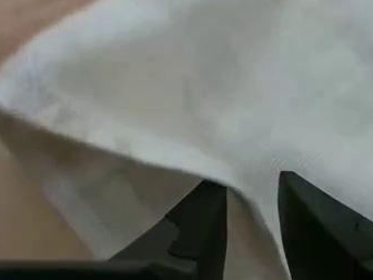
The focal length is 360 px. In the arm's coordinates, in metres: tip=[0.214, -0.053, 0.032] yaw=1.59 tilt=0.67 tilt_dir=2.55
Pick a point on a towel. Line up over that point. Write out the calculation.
Towel: pixel (242, 192)
Where the gripper would land: (207, 187)
Error right in the picture ≈ 0.014 m
Error up in the picture ≈ -0.002 m
Picture right, in the arm's axes = (cos(yaw), sin(yaw)) = (cos(1.59), sin(1.59)) = (-0.019, 1.000)
Picture up, in the arm's axes = (-sin(yaw), cos(yaw)) = (-1.000, -0.019)
Move = error right · picture right + error up · picture up = 0.014 · (-0.019, 1.000) + (-0.002) · (-1.000, -0.019) = (0.002, 0.014) m
New position = tip + move = (0.214, -0.053) + (0.002, 0.014) = (0.216, -0.039) m
Length of the move = √(0.002² + 0.014²) = 0.014 m
Lined up to begin with (within 0.02 m)? 0.014 < 0.02, so yes
